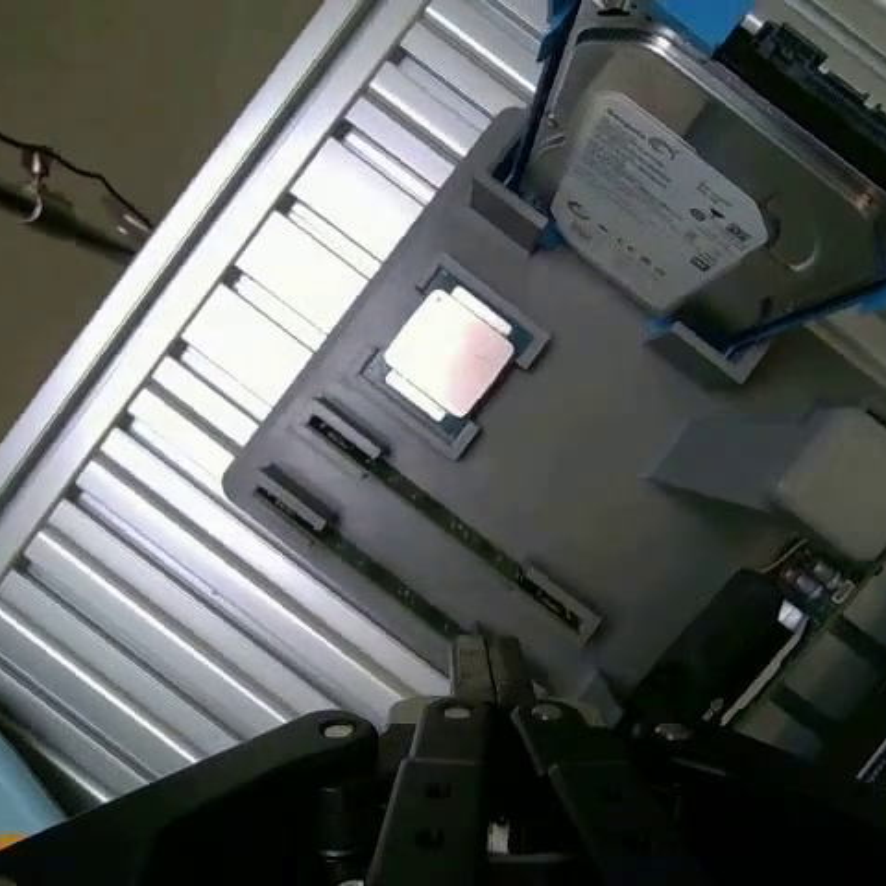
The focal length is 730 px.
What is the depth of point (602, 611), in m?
0.308
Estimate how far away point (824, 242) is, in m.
0.180
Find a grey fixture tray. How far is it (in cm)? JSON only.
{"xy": [615, 425], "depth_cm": 30.6}
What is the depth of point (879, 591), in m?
0.314
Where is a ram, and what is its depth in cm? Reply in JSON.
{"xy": [442, 525], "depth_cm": 30.9}
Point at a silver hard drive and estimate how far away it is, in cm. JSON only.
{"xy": [672, 174], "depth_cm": 19.9}
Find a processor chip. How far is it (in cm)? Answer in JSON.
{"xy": [449, 360], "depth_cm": 29.4}
